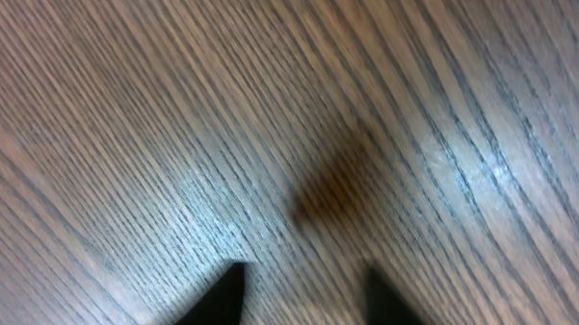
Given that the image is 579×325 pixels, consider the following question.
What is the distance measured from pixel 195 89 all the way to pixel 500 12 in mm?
99

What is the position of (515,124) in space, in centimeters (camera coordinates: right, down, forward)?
(7.0, -1.2, 9.5)

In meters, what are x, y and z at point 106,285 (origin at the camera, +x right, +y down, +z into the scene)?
(-0.083, 0.056, 0.141)

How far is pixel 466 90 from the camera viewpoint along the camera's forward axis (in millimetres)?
96

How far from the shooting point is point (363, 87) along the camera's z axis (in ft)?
0.332

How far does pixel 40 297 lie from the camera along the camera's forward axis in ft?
0.496

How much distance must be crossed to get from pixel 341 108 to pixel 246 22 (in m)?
0.042

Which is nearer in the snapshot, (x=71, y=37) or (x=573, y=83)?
(x=573, y=83)

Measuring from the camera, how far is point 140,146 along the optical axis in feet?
0.398

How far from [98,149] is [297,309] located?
0.336 ft

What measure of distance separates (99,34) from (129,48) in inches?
0.50

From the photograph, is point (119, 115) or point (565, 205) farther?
point (119, 115)

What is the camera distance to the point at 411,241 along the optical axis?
110 millimetres

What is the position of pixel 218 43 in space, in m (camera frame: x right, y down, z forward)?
(-0.024, -0.040, 0.107)

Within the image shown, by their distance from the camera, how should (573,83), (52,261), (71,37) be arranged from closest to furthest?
(573,83), (71,37), (52,261)

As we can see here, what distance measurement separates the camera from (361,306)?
7.8 cm

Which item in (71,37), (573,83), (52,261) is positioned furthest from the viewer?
(52,261)

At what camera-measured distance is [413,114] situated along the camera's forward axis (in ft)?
0.329

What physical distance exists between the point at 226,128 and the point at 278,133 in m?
0.019

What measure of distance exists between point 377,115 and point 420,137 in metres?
0.016

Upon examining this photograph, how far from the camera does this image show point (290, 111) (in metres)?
0.107

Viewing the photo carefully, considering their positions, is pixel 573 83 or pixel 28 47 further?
pixel 28 47

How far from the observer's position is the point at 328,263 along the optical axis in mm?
118
